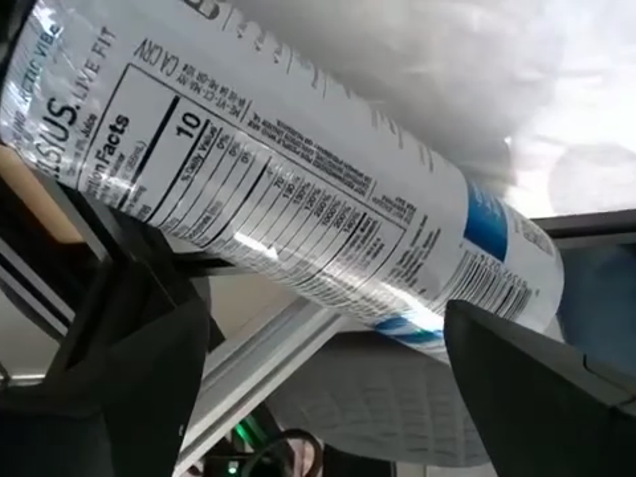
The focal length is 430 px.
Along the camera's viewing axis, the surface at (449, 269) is 0.11 m out.
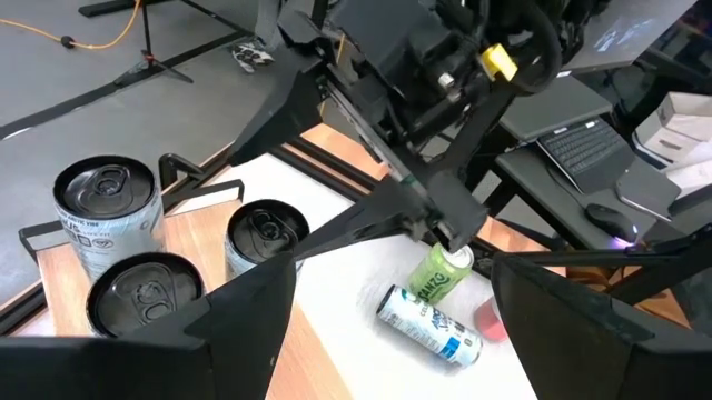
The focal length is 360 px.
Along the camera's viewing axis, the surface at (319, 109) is 0.26 m out.
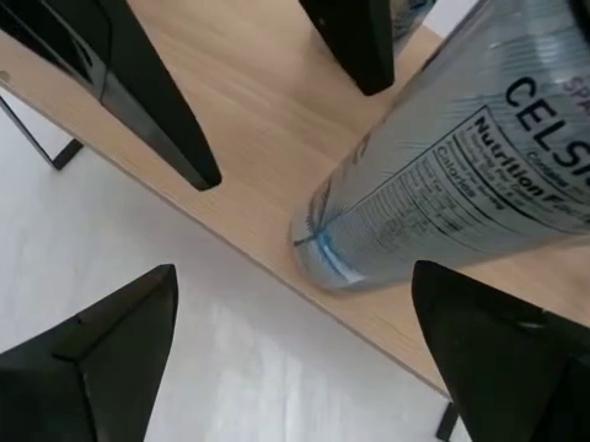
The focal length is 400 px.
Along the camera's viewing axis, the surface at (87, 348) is 0.06 m out.
